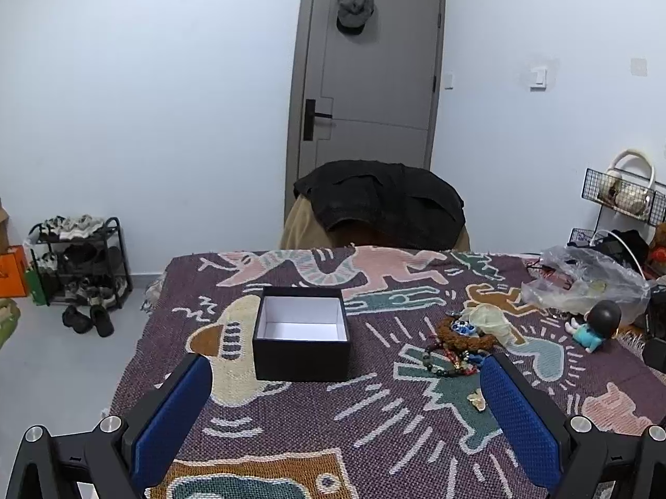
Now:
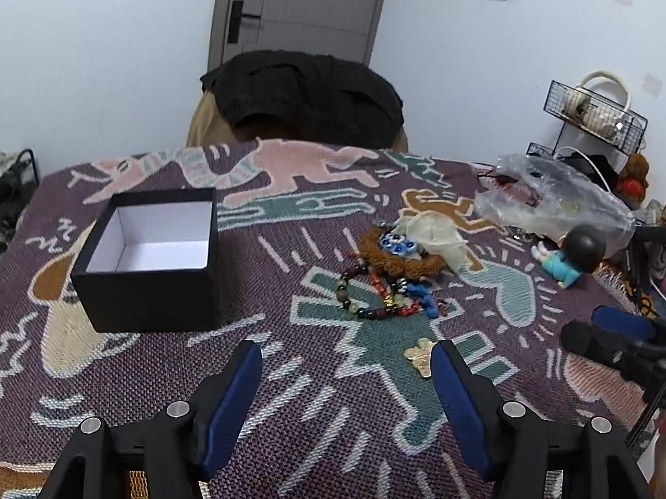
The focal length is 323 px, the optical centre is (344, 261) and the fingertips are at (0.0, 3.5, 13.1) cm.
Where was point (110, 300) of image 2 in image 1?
[280, 358]
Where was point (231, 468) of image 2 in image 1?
[360, 459]
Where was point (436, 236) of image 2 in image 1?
[489, 321]
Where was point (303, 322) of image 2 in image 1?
[402, 378]
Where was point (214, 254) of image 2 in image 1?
[348, 333]
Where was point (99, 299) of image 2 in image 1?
[271, 357]
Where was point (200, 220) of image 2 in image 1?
[331, 310]
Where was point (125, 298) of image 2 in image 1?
[292, 357]
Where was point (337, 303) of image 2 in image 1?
[423, 367]
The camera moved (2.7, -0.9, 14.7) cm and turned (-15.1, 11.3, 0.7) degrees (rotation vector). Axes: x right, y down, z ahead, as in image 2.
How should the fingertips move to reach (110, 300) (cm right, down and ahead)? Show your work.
Same point in image 1: (280, 358)
Lens distortion: too large to triangulate
Estimated depth: about 17.9 cm
Right of the camera: about -16.2 cm
Down from the camera: about 2.7 cm
Offset = (right, down, depth) - fingertips = (-16.2, 2.7, 17.9) - (0.0, 3.5, 13.1) = (-16.2, -0.8, 4.8) cm
Between the fingers? no
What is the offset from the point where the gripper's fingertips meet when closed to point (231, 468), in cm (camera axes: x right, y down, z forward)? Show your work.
Same point in image 1: (360, 459)
Lens distortion: large, but it has little effect on this depth
With the camera's turn undone = (360, 459) rotated by (15.1, -11.3, -0.7) degrees = (299, 357)
Parallax in y = 357 - 468 = -111 px
Pixels from centre = 357 - 261 = 96 px
Depth = (focal length * move down - pixels from centre * move ahead) / parallax = (323 * (-0.9) - 96 * 14.7) / (-111) = (-290.7 - 1411.2) / (-111) = -1701.9 / (-111) = 15.3 cm
Right of the camera: about -6.6 cm
Down from the camera: about 12.3 cm
Offset = (right, down, depth) - fingertips = (-6.6, 12.3, 15.3) - (0.0, 3.5, 13.1) = (-6.6, 8.8, 2.2) cm
Between the fingers? no
